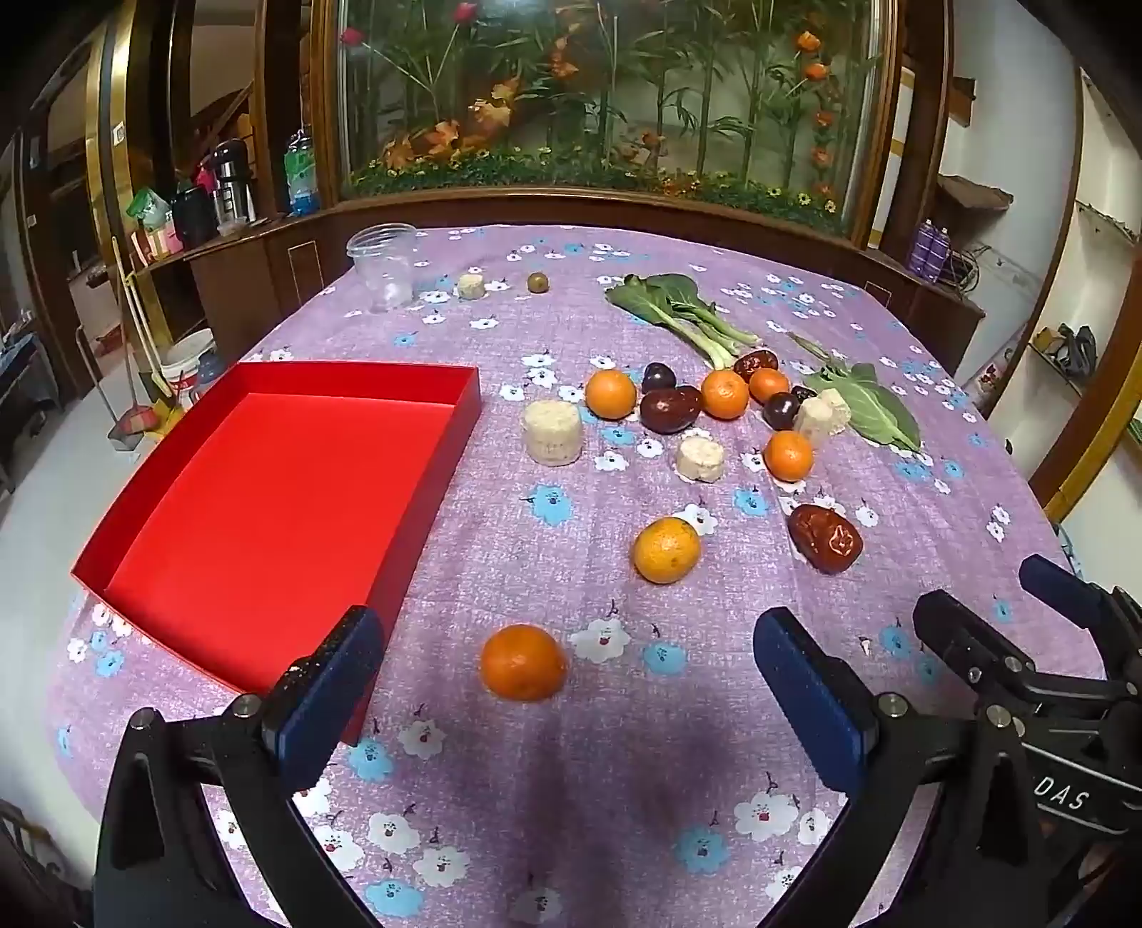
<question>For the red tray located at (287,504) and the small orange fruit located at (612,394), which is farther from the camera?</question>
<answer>The small orange fruit is the farther one.</answer>
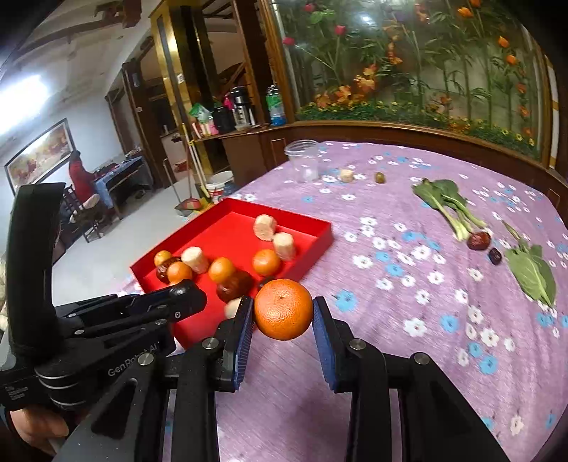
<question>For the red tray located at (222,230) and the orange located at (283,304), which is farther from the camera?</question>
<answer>The red tray is the farther one.</answer>
